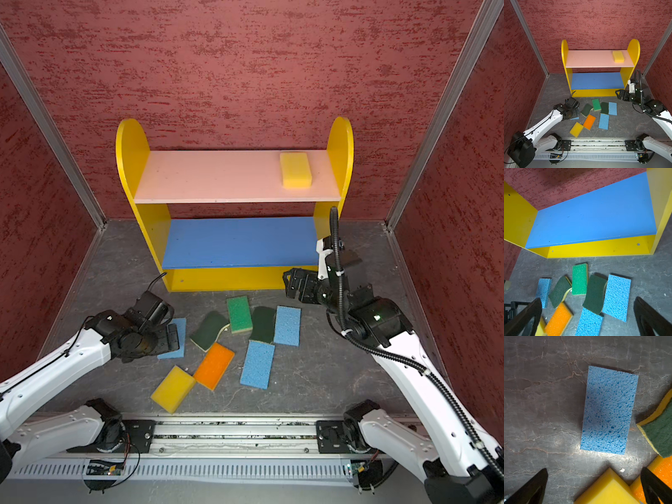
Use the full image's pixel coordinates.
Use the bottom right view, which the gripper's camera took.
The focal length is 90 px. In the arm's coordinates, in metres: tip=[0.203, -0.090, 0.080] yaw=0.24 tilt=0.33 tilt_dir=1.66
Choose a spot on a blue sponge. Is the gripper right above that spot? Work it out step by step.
Blue sponge: pixel (609, 410)
Spot straight below the gripper: (591, 447)
Gap right in the picture ≈ 0.028 m
Gap up in the picture ≈ 0.055 m
Picture right, in the arm's axes = (cos(yaw), sin(yaw)) = (cos(0.24), sin(0.24)) = (0.971, 0.238)
Picture up, in the arm's axes = (-sin(yaw), cos(yaw)) = (-0.238, 0.971)
Move = gap right * picture right + gap up * picture up = 0.028 * (0.971, 0.238) + 0.055 * (-0.238, 0.971) = (0.014, 0.060) m
Goal = tip + move = (0.203, -0.090) + (0.014, 0.060) = (0.217, -0.030) m
Length of the move = sqrt(0.014^2 + 0.060^2) = 0.062 m
Lined up (within 0.02 m)? 0.062 >= 0.02, so no
